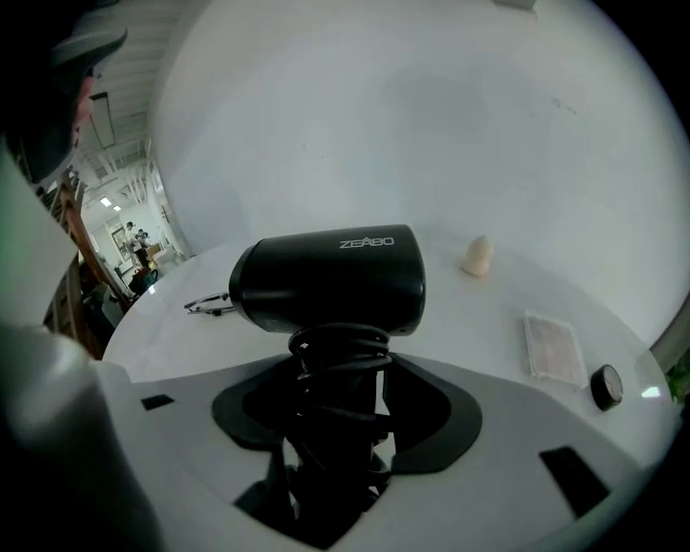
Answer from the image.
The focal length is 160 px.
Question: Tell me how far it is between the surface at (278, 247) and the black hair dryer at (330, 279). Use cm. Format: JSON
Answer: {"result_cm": 4.4}

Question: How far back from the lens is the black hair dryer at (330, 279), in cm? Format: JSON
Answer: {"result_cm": 9.1}

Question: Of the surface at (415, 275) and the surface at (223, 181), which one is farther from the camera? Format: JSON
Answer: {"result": "surface at (223, 181)"}

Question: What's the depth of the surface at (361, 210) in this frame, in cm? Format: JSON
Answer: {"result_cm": 46.6}

